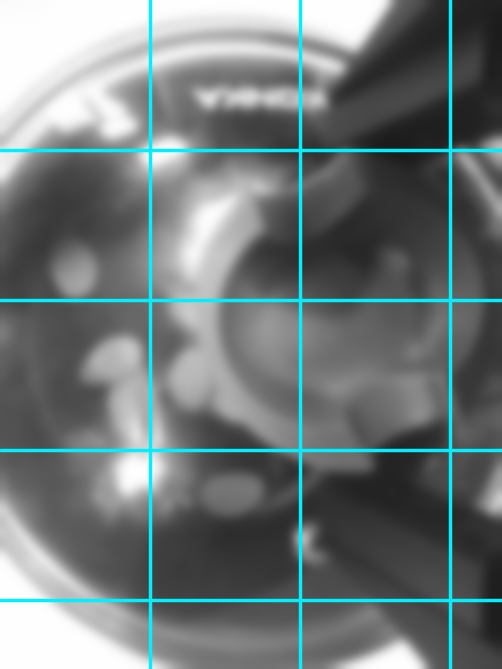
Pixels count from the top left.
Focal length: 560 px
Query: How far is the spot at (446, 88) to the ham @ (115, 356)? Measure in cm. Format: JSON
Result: {"estimate_cm": 17.3}
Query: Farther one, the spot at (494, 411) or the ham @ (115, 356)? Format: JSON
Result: {"estimate": "ham @ (115, 356)"}
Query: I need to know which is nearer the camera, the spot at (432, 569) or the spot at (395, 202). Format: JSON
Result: {"estimate": "spot at (432, 569)"}
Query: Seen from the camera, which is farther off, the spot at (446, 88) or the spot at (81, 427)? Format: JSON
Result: {"estimate": "spot at (81, 427)"}
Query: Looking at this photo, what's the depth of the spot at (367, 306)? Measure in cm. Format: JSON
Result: {"estimate_cm": 11.1}
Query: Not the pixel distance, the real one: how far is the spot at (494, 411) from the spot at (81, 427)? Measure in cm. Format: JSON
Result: {"estimate_cm": 14.5}
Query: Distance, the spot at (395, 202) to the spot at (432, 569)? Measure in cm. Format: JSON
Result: {"estimate_cm": 6.4}
